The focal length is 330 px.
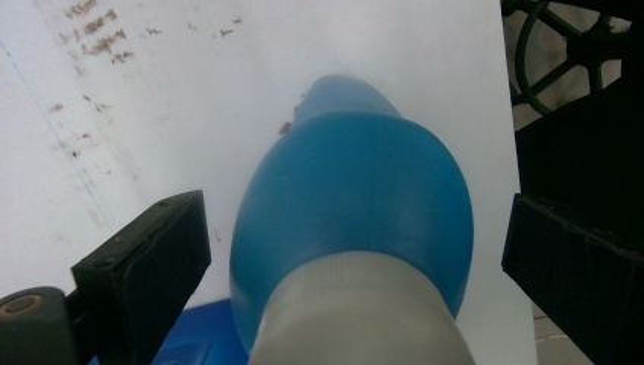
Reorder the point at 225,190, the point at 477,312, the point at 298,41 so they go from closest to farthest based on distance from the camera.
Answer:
1. the point at 298,41
2. the point at 225,190
3. the point at 477,312

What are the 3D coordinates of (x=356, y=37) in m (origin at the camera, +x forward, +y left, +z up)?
(0.207, -0.021, 0.092)

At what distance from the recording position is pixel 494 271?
260mm

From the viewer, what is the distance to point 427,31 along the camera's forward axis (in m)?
0.204

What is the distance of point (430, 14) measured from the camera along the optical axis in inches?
7.92

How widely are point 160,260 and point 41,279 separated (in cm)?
27.7

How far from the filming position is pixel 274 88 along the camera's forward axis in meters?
0.217

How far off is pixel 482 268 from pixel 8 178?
1.178 feet

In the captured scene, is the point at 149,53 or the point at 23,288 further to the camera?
the point at 23,288

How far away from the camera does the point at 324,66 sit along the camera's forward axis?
0.213m

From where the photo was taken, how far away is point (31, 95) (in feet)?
0.708

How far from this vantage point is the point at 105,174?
0.768 feet

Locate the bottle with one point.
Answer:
(357,199)

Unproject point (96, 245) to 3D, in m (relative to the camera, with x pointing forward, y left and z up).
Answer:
(0.253, 0.175, -0.048)

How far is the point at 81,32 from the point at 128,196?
0.362 feet

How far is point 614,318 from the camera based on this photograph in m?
0.063

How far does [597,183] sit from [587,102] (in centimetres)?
9.6

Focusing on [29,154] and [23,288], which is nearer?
[29,154]
